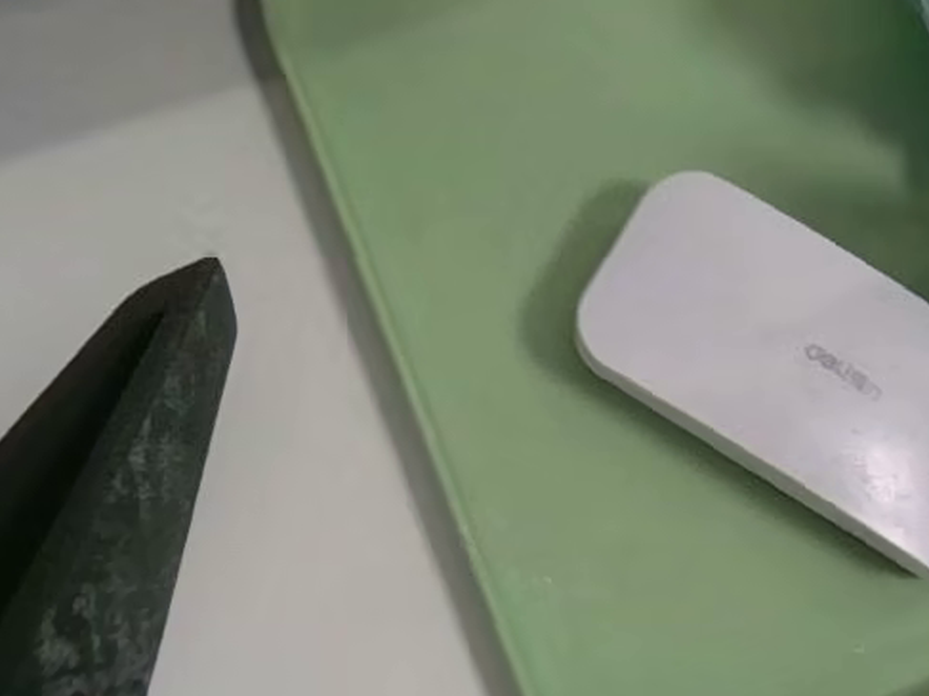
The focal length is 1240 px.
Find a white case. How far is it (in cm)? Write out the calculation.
Position in the image: (821, 370)
Edges: (763, 479), (890, 279)
Size in pixels = √((890 - 763)² + (479 - 279)²) = 237 px
Physical size ≈ 6.3 cm
Distance from the camera = focal length · physical size / size in pixels = 1240 · 6.3 / 237 = 33.0 cm
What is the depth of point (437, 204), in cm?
33.6
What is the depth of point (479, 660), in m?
0.315
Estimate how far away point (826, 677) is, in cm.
32.6
